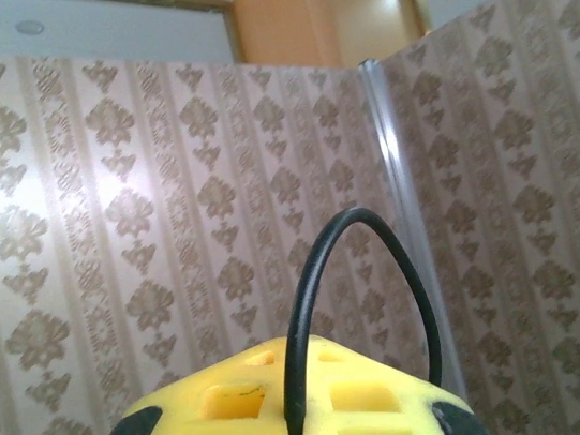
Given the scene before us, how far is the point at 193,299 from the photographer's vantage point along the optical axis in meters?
0.635

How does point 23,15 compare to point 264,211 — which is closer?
point 264,211

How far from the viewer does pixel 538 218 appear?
2.348ft

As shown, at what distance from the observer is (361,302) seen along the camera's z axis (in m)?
0.827

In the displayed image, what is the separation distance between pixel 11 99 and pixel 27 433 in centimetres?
41.3

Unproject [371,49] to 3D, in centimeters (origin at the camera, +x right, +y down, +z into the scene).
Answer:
(43.1, -88.7, 217.7)

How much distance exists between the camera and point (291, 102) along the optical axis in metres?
0.796

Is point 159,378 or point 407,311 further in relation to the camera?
point 407,311

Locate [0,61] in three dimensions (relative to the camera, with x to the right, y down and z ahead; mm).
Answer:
(-375, -202, 528)

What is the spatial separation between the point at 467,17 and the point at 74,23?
2047mm

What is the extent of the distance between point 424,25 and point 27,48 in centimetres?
216.1

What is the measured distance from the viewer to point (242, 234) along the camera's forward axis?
0.700m

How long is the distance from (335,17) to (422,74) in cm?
141.9

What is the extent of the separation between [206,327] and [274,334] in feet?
0.411

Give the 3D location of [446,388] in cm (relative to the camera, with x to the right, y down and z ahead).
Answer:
(33.5, 36.6, 90.0)

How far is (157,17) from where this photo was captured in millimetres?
2318

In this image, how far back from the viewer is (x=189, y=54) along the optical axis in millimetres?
2404

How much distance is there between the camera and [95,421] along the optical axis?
537 millimetres

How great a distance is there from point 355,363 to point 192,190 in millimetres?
609

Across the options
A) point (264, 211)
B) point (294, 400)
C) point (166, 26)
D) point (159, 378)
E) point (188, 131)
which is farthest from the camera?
point (166, 26)

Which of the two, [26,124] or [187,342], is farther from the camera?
[187,342]

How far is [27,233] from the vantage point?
1.712ft

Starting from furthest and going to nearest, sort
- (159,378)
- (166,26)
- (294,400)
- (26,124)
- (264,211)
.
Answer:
(166,26) > (264,211) > (159,378) > (26,124) > (294,400)
